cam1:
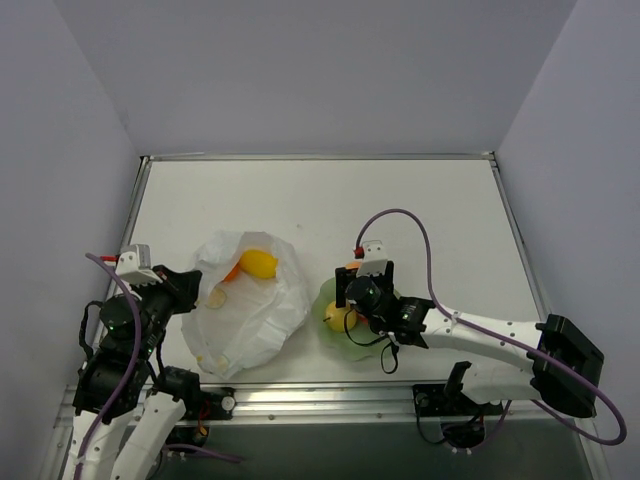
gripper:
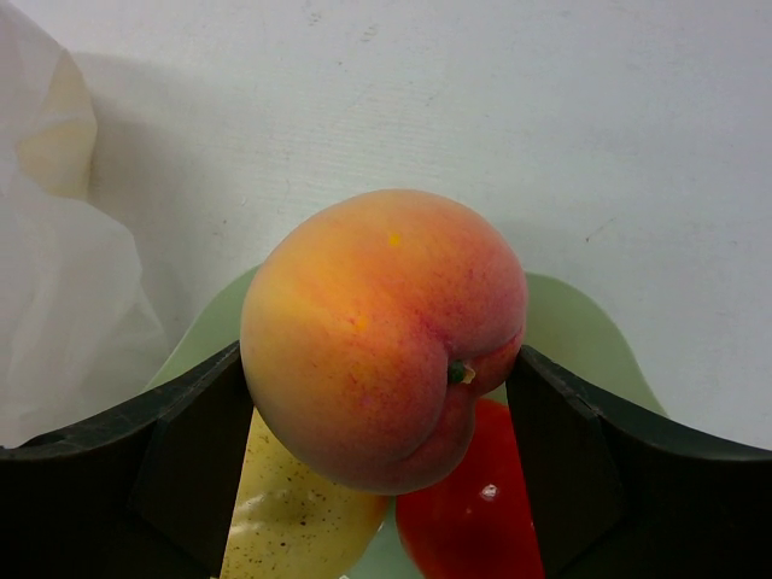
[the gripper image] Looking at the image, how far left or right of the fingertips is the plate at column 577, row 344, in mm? For the plate at column 577, row 344: 76 mm to the right.
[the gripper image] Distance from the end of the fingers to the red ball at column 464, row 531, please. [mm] Something like 67 mm.
